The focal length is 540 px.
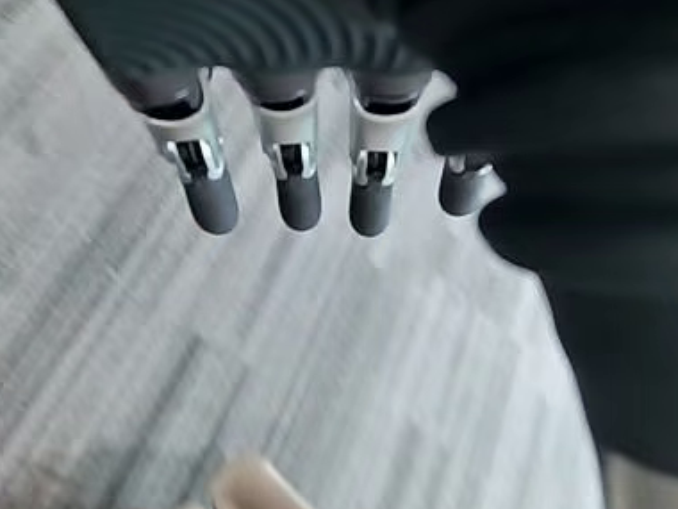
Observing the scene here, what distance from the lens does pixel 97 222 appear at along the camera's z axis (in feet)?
1.914

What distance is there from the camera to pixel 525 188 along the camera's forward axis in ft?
0.232

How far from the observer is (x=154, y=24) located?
0.086 m

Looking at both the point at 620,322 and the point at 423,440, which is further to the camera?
the point at 423,440

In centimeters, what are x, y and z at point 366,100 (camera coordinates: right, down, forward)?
(0.7, -4.1, 14.4)

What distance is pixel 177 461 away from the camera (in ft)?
1.940

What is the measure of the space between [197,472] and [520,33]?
2.067 ft

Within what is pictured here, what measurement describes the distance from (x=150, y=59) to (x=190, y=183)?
0.058 meters

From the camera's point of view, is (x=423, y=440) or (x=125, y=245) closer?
(x=125, y=245)

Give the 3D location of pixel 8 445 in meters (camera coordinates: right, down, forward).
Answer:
(-0.309, 0.179, 0.504)

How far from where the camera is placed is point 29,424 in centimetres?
51.6

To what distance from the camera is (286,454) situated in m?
0.681

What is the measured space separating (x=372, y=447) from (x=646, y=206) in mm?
757

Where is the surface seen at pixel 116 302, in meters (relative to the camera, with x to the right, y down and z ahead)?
(-0.240, 0.052, 0.582)

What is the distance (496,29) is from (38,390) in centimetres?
58.0

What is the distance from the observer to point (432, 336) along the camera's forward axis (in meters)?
0.863

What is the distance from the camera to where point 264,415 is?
670 millimetres

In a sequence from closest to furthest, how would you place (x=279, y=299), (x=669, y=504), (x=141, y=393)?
1. (x=669, y=504)
2. (x=141, y=393)
3. (x=279, y=299)

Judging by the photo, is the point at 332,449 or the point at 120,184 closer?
the point at 120,184

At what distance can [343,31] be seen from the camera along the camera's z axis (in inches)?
3.17

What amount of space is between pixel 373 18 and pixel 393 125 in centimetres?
7.5

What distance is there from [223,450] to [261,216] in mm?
292

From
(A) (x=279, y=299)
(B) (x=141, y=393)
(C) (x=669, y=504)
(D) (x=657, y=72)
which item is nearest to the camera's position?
(D) (x=657, y=72)
